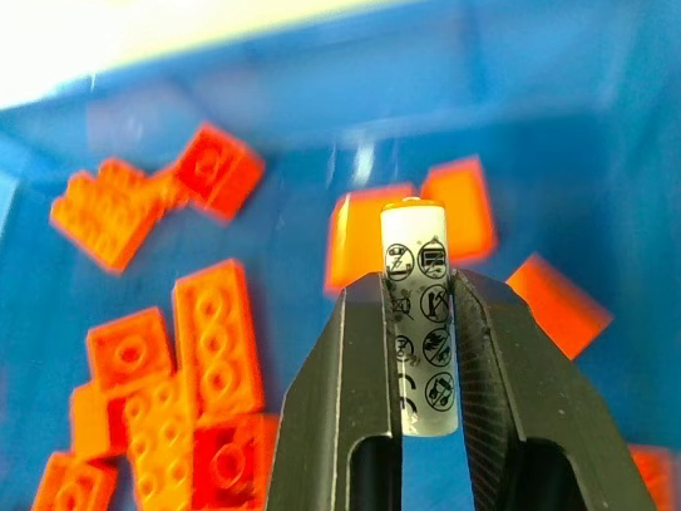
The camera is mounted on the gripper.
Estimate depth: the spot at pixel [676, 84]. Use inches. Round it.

5

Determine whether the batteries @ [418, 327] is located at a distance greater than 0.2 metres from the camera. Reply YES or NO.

NO

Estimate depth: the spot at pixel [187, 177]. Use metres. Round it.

0.21

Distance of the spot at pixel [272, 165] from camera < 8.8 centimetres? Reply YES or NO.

NO

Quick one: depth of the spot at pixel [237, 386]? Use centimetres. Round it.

17

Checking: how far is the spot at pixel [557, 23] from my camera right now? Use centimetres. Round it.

14

